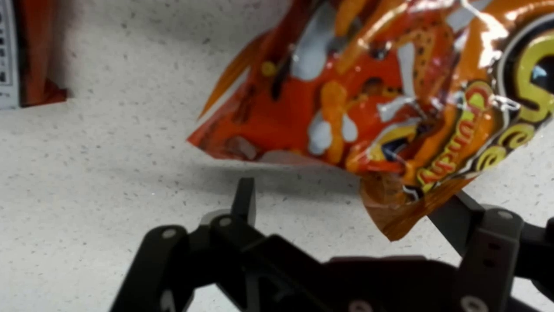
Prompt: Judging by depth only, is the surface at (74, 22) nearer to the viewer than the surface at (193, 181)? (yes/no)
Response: Yes.

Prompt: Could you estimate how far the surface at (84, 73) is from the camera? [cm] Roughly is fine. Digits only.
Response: 14

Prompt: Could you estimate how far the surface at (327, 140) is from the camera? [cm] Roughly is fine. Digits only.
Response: 9

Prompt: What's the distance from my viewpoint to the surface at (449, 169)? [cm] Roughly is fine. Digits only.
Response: 10

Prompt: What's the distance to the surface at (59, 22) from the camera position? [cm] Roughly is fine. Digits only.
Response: 13

